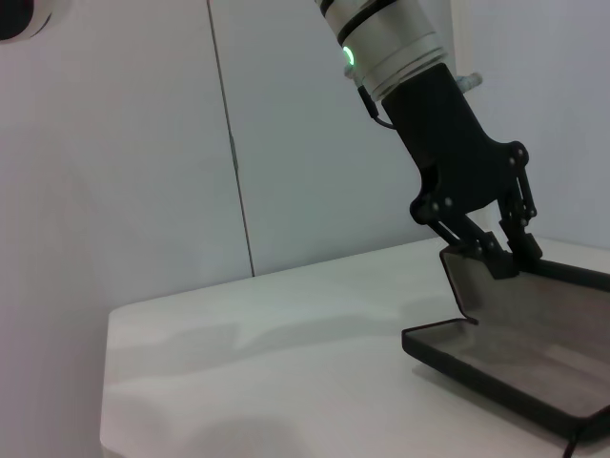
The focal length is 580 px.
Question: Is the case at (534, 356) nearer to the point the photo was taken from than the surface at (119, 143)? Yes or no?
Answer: Yes

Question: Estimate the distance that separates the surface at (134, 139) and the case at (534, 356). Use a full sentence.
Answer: Measured in 3D, the distance from the surface at (134, 139) to the case at (534, 356) is 53.6 cm.

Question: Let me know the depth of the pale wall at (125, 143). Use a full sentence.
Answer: The pale wall at (125, 143) is at a depth of 73.1 cm.

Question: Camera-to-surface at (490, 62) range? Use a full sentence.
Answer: In this image, the depth of the surface at (490, 62) is roughly 81.2 cm.

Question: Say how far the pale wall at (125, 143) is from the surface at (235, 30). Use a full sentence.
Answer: The surface at (235, 30) lies at a distance from the pale wall at (125, 143) of about 20.3 cm.

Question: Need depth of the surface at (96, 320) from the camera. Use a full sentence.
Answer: The z-distance from the camera to the surface at (96, 320) is 75.8 cm.

